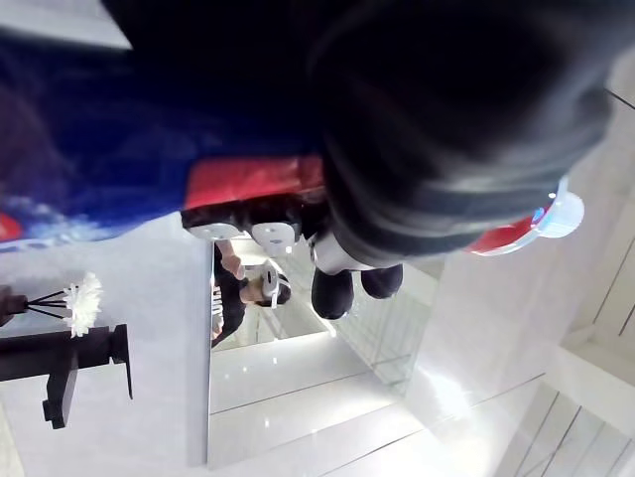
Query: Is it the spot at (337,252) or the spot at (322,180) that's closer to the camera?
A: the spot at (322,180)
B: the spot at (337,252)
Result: A
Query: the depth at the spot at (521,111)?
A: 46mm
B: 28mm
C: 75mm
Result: A
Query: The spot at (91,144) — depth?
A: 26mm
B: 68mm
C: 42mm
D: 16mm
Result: B
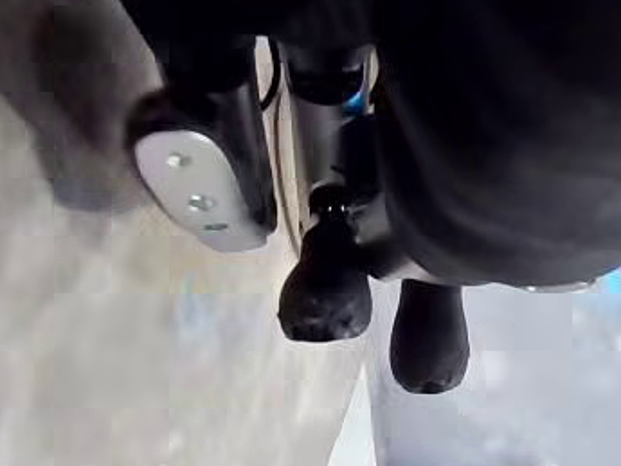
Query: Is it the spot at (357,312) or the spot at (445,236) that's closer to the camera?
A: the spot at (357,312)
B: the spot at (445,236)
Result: B
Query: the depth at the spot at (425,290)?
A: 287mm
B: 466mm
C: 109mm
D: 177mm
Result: C
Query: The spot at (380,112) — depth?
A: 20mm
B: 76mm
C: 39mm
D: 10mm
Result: B
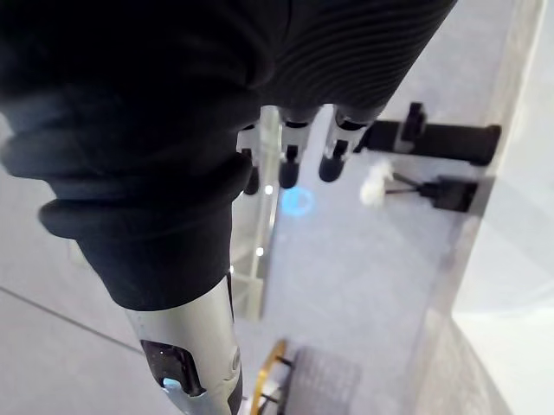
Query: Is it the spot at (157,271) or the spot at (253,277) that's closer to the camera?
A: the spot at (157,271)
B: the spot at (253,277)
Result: A
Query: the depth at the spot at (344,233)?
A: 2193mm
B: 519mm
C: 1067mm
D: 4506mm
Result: B
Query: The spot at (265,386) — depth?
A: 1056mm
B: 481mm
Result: B
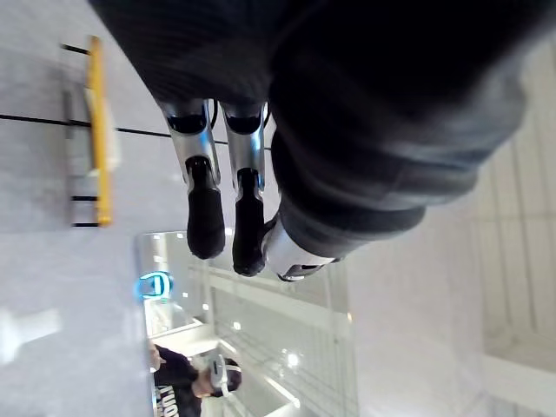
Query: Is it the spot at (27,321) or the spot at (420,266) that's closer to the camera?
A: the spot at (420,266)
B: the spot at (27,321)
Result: B
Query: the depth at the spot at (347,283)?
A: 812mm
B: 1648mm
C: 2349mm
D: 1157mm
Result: A
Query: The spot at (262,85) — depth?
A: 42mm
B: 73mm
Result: B
